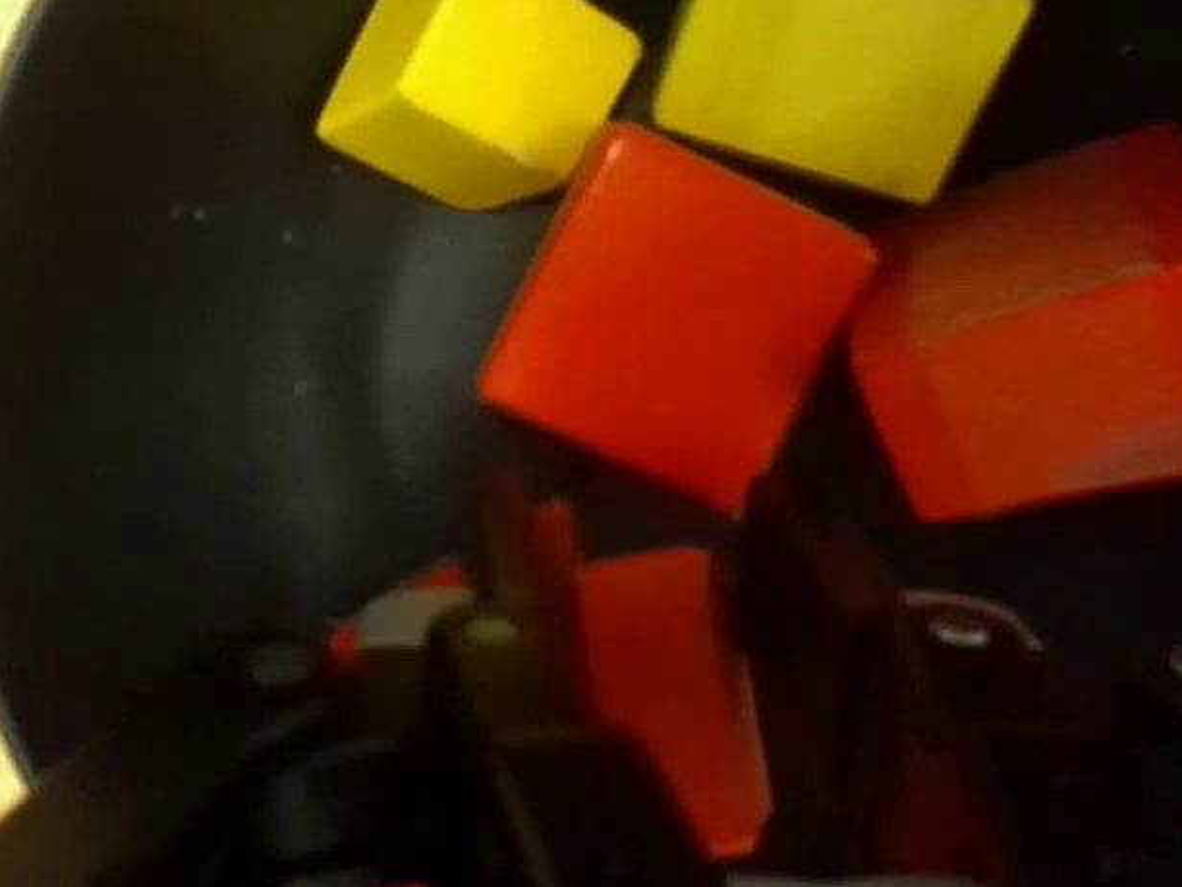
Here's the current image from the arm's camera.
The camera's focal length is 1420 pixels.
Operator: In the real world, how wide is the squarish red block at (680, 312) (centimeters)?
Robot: 3.5 centimeters
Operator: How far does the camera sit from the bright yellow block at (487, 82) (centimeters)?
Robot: 16.2 centimeters
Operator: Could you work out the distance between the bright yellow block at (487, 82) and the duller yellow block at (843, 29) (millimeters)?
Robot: 41 millimeters
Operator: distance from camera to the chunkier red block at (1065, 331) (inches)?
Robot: 6.2 inches
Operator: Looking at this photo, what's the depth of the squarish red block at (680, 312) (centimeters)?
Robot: 16.2 centimeters
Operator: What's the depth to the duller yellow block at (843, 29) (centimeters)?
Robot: 16.1 centimeters
